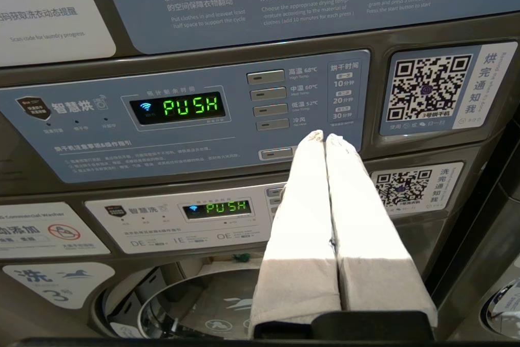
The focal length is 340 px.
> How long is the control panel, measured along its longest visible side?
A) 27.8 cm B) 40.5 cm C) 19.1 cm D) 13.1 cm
A) 27.8 cm
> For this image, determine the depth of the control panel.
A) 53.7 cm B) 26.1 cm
B) 26.1 cm
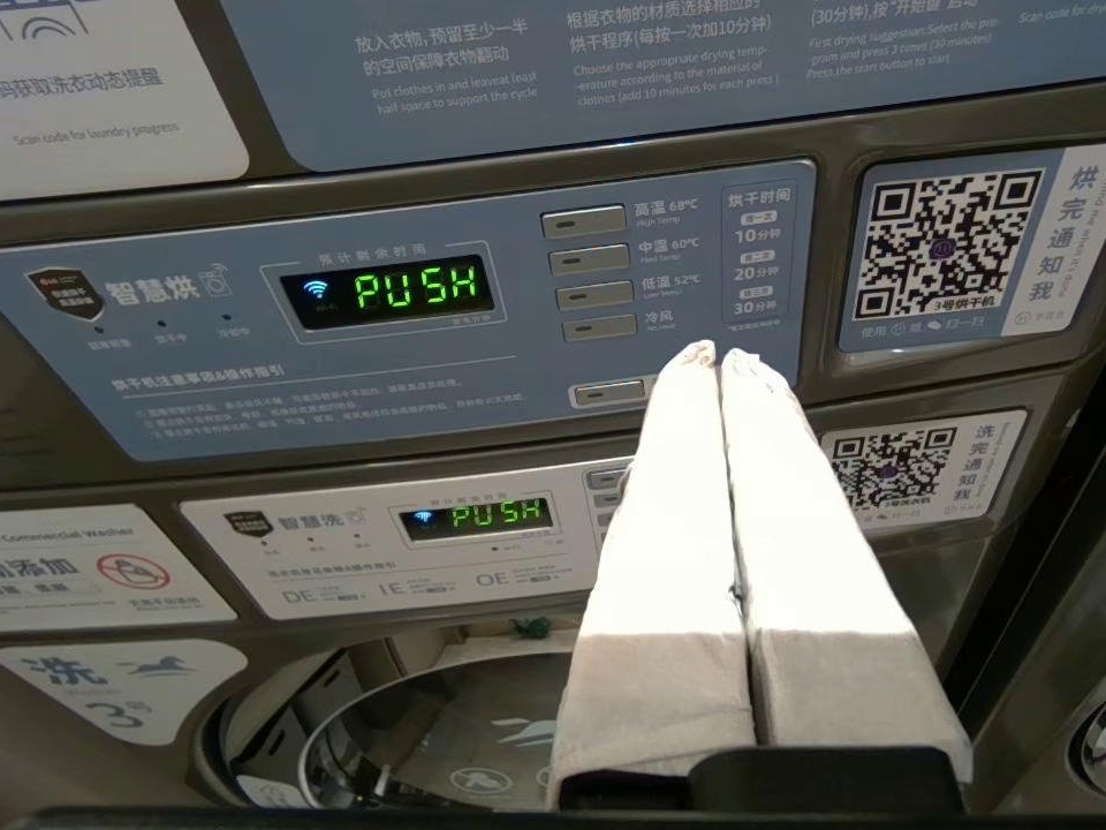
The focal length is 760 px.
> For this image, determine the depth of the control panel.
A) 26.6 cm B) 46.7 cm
A) 26.6 cm
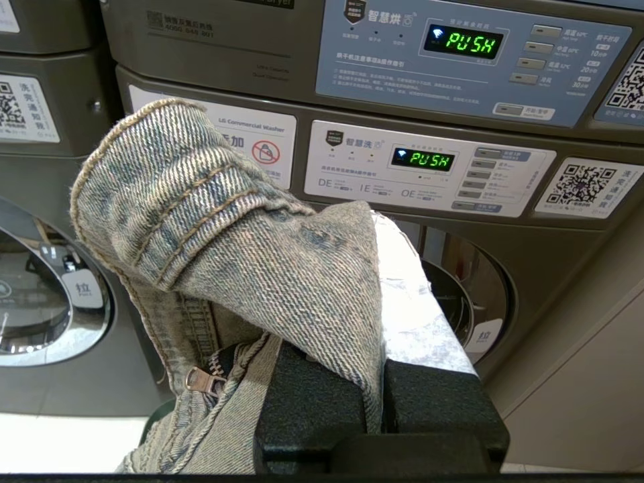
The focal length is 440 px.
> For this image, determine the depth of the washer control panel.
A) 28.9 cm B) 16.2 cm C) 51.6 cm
C) 51.6 cm
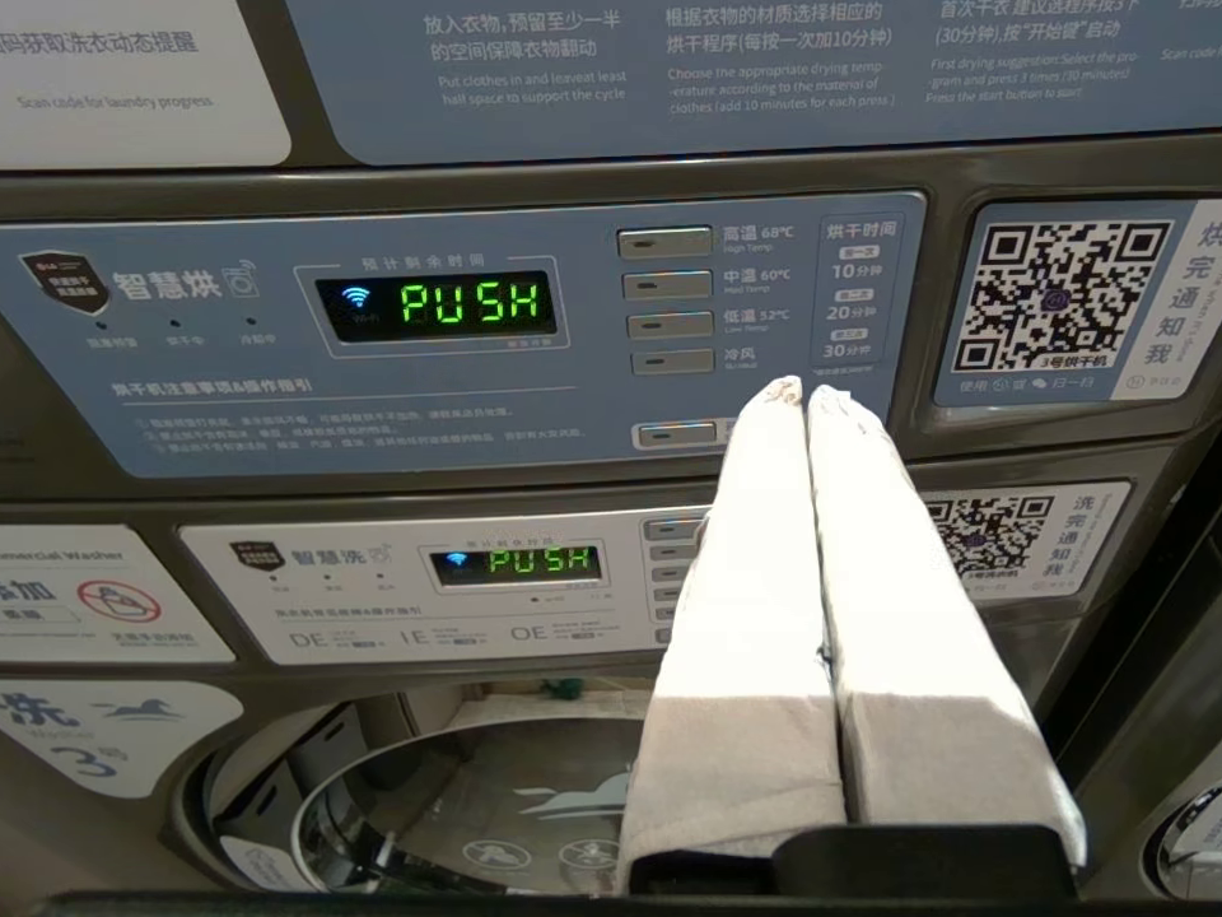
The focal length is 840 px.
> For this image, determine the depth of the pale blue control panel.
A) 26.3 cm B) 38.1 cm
A) 26.3 cm
